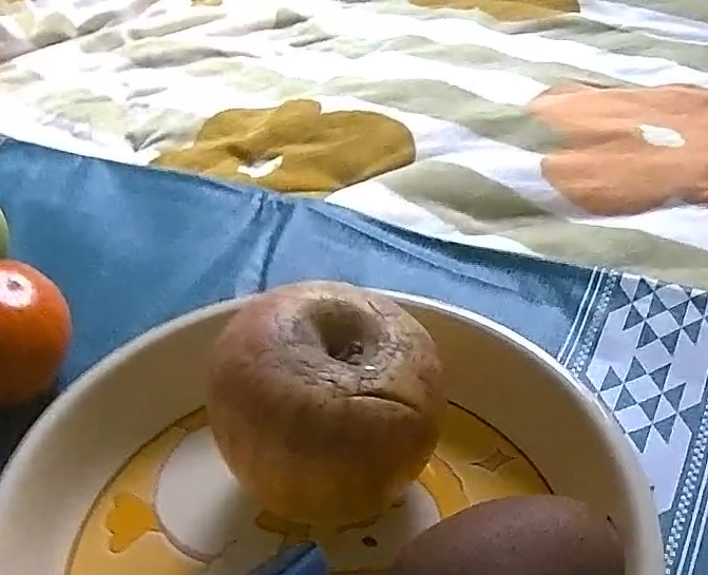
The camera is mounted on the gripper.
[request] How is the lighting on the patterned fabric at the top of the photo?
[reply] Bright, partly washed out
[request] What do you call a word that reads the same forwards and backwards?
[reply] A palindrome
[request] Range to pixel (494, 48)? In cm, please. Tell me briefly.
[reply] 93.8 cm.
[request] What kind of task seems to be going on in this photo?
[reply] Picking or placing fruit
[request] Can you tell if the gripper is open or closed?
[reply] No, the gripper's jaws can't be seen clearly enough to tell.
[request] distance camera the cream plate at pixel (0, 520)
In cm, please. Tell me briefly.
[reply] 21.8 cm from the camera.
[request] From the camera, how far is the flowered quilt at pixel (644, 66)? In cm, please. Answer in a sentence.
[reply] Its depth is about 87.9 cm.
